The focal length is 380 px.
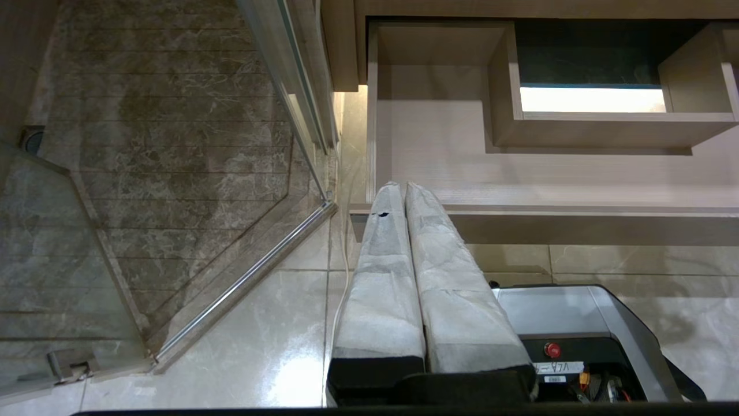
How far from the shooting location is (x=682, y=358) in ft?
2.899

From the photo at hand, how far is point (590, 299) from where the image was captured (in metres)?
0.690

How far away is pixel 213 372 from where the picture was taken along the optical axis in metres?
0.839

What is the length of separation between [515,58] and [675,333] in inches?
31.15

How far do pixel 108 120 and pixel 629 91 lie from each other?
125.6cm

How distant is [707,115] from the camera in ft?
2.073

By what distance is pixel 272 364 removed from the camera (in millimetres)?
849

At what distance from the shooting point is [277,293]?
892 mm

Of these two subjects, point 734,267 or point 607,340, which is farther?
point 734,267

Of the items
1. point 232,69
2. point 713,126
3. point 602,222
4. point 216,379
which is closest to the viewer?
point 602,222

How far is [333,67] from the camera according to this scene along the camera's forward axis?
2.454 feet

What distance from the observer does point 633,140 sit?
710mm

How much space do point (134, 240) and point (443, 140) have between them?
0.764 meters

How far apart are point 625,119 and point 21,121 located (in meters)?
1.408

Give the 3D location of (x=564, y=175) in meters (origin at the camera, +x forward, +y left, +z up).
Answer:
(0.729, -0.385, 0.064)

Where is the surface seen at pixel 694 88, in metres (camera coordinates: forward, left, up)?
(0.693, -0.611, 0.224)

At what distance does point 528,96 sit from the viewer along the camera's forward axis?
2.528 ft

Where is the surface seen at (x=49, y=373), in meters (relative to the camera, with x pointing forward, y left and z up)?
(0.580, 0.494, -0.257)

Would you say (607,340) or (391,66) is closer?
(607,340)

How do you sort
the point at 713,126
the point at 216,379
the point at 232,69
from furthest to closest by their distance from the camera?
the point at 232,69, the point at 216,379, the point at 713,126

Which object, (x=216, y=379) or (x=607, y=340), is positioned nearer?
(x=607, y=340)

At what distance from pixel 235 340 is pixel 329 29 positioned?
2.267ft

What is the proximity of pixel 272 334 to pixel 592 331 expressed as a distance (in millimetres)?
661
